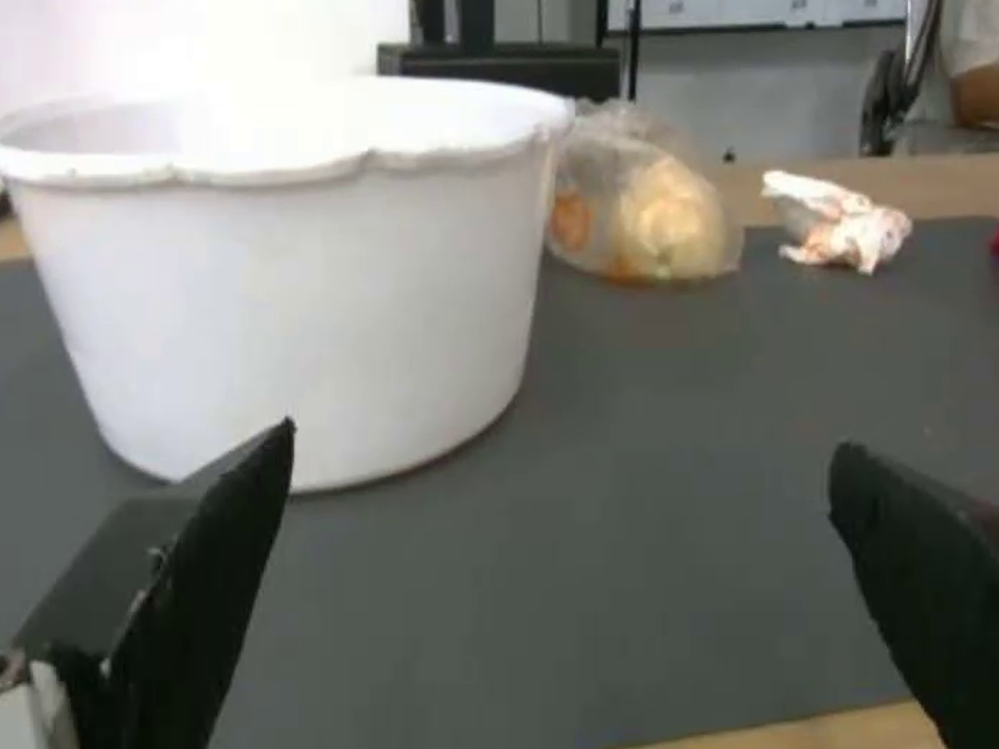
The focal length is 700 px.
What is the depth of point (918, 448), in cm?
28.8
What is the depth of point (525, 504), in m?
0.255
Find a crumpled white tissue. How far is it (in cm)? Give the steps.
Pixel: (836, 222)
Endpoints: (782, 215), (904, 242)
Size in the image = sqrt((904 - 782)^2 + (242 - 215)^2) = 125 px
Real size ≈ 8.0 cm
Distance from the camera = focal length * real size / size in the image = 700 * 8.0 / 125 = 44.8 cm
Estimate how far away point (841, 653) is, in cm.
19.9
